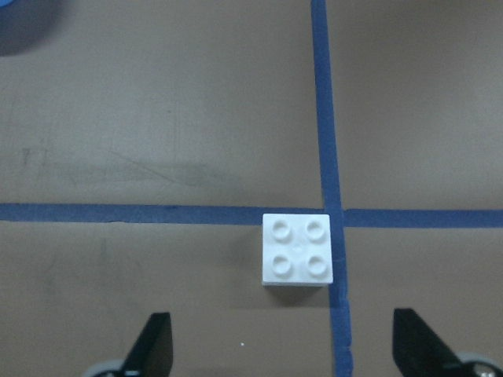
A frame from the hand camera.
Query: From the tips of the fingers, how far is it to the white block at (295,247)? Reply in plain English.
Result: The white block at (295,247) sits 34 millimeters from the gripper's fingertips.
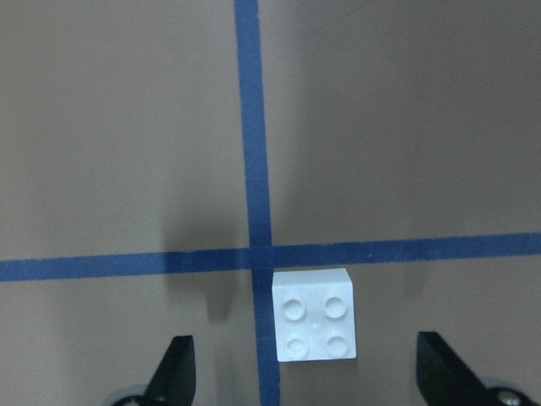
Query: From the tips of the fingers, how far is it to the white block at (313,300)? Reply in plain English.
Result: The white block at (313,300) sits 22 millimeters from the gripper's fingertips.
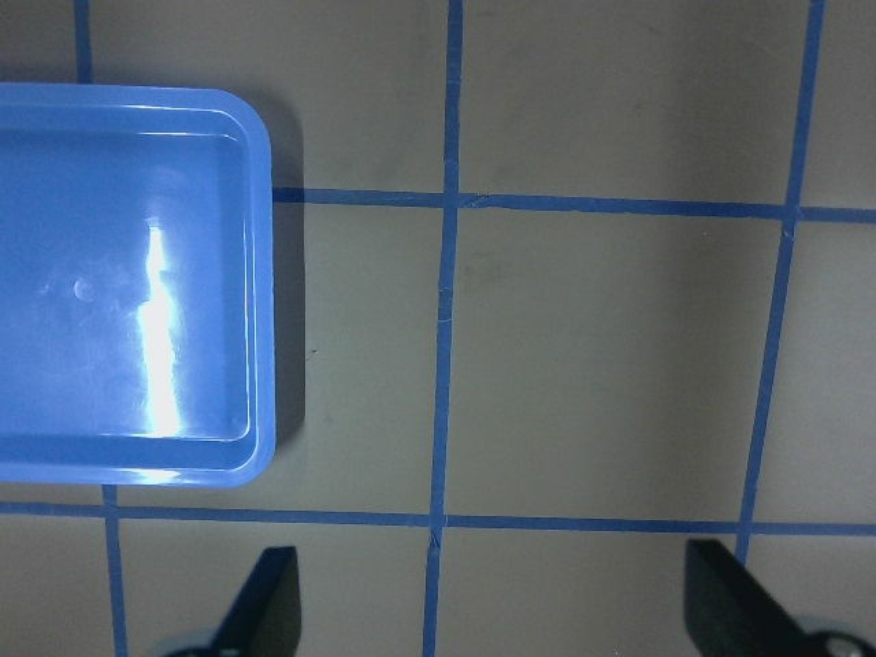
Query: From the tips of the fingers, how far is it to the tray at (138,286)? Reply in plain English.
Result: The tray at (138,286) sits 373 millimeters from the gripper's fingertips.
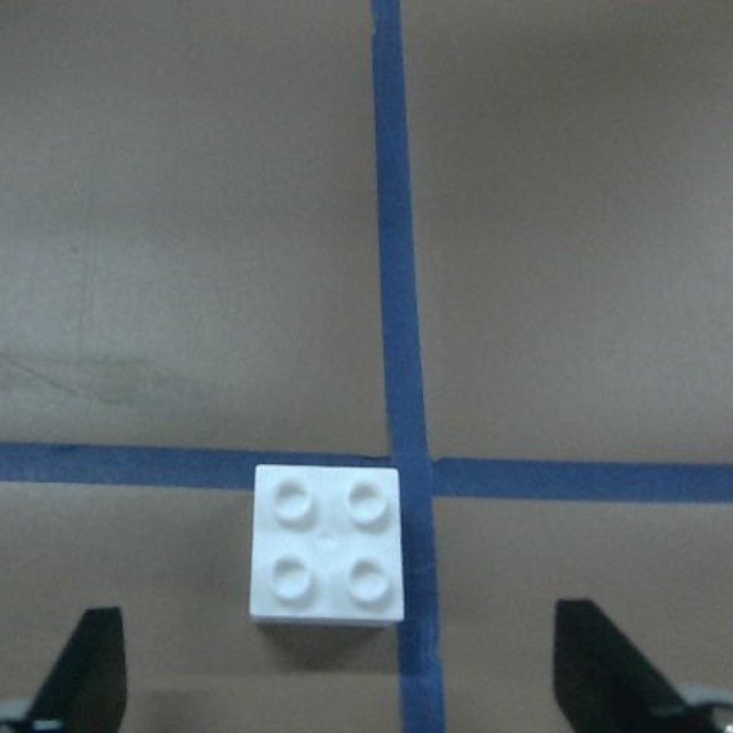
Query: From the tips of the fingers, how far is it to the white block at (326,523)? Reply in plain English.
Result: The white block at (326,523) sits 27 millimeters from the gripper's fingertips.
